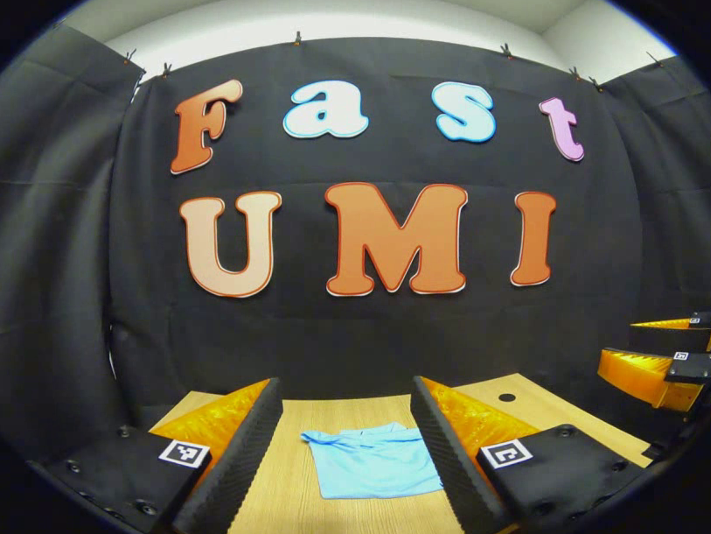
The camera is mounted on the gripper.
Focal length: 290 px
Q1. Along the viewing direction, how far away is the spot at (155, 224)? [inches] Return JSON.
A1. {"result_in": 30.4}

Q2. In three-dimensional space, how far apart are the spot at (155, 224) and the spot at (382, 472)? [inches] Return JSON.
A2. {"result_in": 41.3}

Q3. Find the depth of the spot at (470, 202). [inches] Return JSON.
A3. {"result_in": 31.4}

Q4. How far is the spot at (234, 378) from me, looking through this camera? [inches] Return JSON.
A4. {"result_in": 31.2}

Q5. How far is the spot at (352, 193) located from the spot at (254, 279)? [inches] Return JSON.
A5. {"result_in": 15.9}

